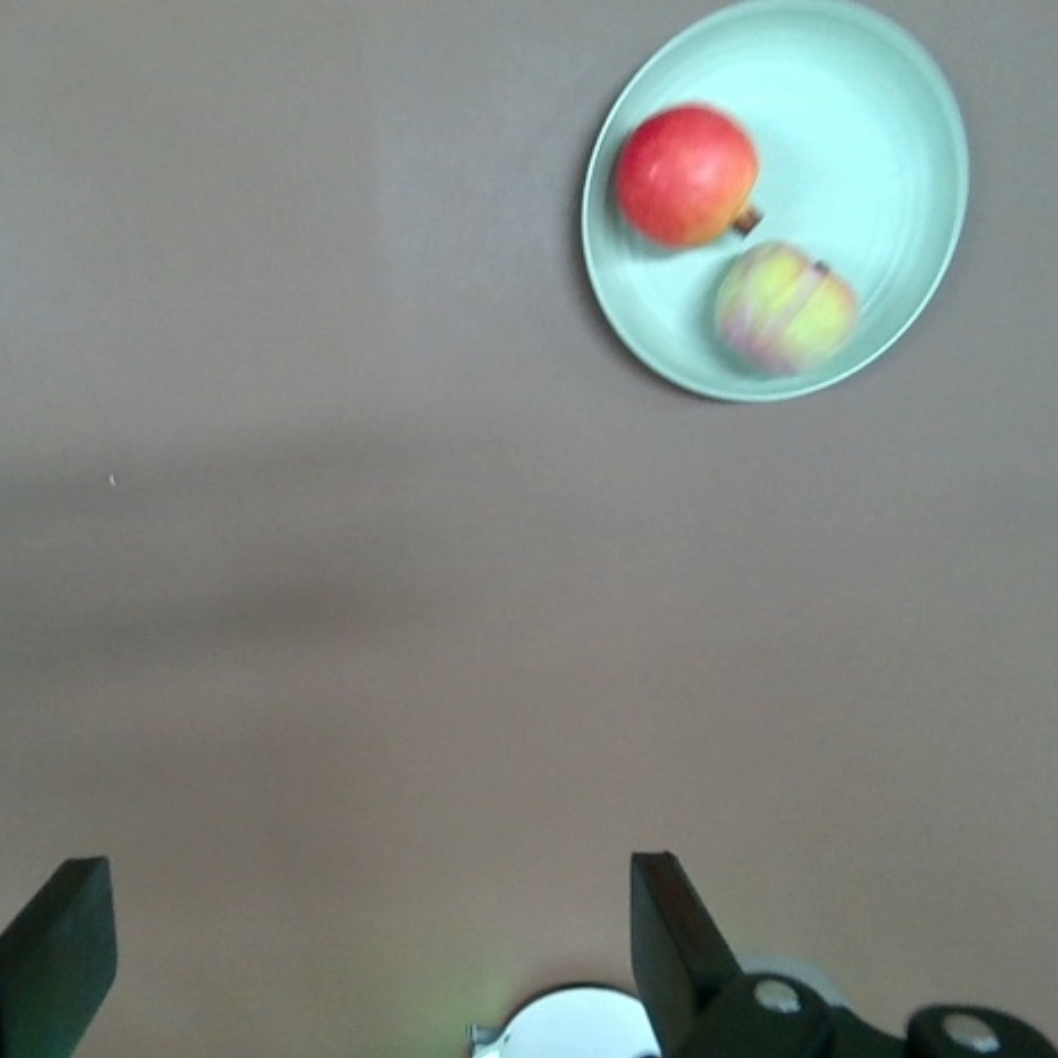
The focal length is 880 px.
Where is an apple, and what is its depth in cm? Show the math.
Pixel: (686, 175)
Endpoints: (637, 127), (732, 222)
Size in the image = sqrt((732 - 637)^2 + (222 - 127)^2) = 134 px
True size ≈ 7.4 cm
Depth = focal length * true size / size in the image = 880 * 7.4 / 134 = 48.6 cm
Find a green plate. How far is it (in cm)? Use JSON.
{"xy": [879, 137], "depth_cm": 51.7}
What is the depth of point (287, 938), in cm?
70.0
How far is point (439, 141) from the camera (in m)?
0.535
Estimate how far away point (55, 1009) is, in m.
0.125
